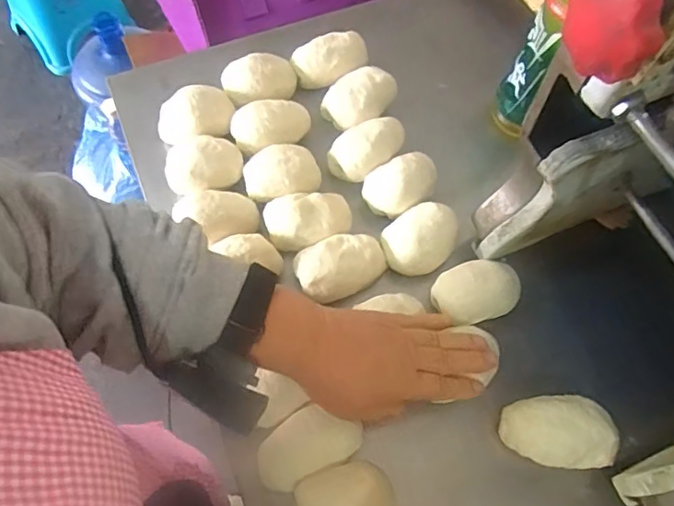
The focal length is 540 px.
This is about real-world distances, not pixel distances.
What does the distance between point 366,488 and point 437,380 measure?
9.6 cm

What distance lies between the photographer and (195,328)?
344 millimetres

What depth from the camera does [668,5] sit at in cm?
23.9

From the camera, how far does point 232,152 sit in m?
0.53

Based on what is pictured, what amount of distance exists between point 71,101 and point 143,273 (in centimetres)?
148.4

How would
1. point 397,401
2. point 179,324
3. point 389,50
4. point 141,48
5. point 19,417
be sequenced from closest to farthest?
1. point 19,417
2. point 179,324
3. point 397,401
4. point 389,50
5. point 141,48

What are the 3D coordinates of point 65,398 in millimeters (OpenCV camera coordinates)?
(-108, 58, 210)

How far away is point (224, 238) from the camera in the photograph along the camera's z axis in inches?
19.14

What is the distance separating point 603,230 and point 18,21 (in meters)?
1.66

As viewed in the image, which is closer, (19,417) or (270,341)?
(19,417)

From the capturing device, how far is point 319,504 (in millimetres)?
400

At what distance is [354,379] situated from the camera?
1.250ft

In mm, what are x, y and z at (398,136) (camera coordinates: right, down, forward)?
(61, -115, 544)

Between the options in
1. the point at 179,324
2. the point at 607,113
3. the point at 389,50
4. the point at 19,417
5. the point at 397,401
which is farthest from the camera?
the point at 389,50

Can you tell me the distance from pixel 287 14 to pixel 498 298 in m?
0.47

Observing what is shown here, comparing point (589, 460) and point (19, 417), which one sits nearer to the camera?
point (19, 417)

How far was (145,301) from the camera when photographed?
33.0cm

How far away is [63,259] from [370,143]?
1.050 ft

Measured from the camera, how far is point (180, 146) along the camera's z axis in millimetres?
528

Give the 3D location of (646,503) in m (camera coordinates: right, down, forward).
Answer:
(0.228, 0.184, 0.406)

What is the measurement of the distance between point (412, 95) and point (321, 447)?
38.6 cm

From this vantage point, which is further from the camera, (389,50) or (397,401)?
(389,50)

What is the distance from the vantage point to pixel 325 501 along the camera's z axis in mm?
400
